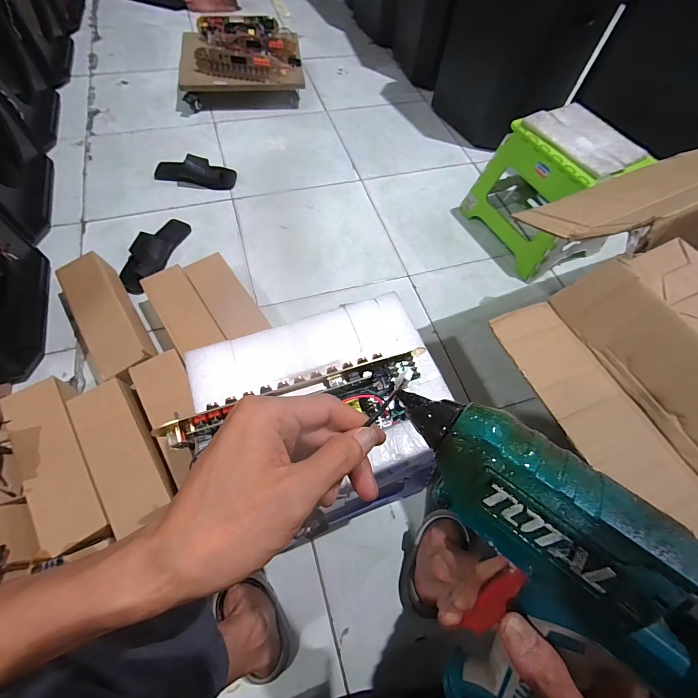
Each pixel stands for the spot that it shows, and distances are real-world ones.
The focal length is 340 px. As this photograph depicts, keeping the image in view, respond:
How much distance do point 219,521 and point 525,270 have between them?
955 mm

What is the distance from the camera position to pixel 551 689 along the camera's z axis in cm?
15.9

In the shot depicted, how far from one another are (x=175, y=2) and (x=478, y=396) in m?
2.038

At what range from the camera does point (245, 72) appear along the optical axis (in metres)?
1.121

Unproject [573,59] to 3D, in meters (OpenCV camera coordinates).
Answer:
(0.667, -0.859, 1.021)

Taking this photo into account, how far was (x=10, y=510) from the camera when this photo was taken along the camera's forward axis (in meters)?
0.554

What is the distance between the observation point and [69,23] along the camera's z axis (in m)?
1.300

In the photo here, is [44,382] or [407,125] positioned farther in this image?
[407,125]

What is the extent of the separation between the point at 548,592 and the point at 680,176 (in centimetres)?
69.8

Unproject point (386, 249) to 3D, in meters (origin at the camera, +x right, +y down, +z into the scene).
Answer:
(0.101, -0.271, 0.936)

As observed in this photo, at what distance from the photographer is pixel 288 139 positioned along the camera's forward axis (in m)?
1.137

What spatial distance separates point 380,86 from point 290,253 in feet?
2.922

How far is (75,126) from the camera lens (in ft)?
3.557

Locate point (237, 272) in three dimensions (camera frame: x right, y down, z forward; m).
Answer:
(-0.283, -0.196, 0.876)

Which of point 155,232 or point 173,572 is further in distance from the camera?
point 155,232

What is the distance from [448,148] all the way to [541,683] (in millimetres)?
1337

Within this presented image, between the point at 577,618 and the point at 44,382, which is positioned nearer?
the point at 577,618

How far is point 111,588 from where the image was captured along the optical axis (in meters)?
0.147

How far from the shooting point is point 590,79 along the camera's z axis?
0.899 metres

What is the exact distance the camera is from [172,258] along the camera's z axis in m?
0.866

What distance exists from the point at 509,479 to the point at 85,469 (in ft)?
2.236

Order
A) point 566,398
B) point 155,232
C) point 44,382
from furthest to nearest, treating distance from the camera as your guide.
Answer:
point 155,232, point 44,382, point 566,398

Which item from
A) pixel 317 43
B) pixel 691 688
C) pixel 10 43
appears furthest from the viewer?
pixel 317 43
